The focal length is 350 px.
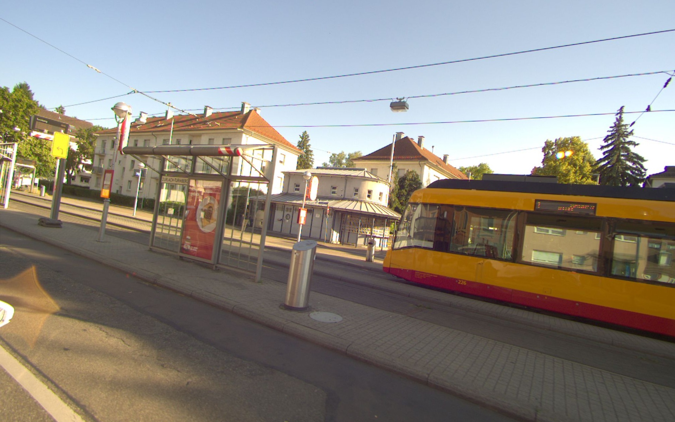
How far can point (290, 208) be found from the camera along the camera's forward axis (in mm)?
29150

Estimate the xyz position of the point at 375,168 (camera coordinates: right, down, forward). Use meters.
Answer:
(4.78, -6.46, 45.36)

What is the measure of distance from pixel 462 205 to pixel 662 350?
16.0 feet

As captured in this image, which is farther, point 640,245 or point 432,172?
point 432,172

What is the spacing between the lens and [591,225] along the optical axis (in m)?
9.90

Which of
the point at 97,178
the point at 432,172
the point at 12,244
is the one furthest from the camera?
the point at 97,178

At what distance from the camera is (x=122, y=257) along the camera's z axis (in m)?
7.80

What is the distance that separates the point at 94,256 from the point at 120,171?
53687 millimetres

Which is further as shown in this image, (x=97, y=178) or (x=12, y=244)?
(x=97, y=178)

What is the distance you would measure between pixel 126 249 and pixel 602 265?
448 inches

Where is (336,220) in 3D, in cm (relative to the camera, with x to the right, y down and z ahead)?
(-22, 1, 2703)

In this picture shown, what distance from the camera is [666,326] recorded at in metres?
7.21

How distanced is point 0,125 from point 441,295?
5513 centimetres

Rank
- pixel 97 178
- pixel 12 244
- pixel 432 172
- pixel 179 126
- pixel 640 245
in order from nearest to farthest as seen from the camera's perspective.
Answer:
pixel 640 245 < pixel 12 244 < pixel 432 172 < pixel 179 126 < pixel 97 178

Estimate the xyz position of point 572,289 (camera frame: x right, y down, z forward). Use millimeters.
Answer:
(5447, 1557, 8088)

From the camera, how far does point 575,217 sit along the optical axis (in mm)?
8210

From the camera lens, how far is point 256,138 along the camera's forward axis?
133ft

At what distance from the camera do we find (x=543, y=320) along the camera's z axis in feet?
24.5

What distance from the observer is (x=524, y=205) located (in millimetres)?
8810

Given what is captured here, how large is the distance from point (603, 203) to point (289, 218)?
2349 centimetres

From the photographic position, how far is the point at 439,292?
960 cm

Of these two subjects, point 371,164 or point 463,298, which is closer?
point 463,298

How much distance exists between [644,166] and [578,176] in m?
7.69
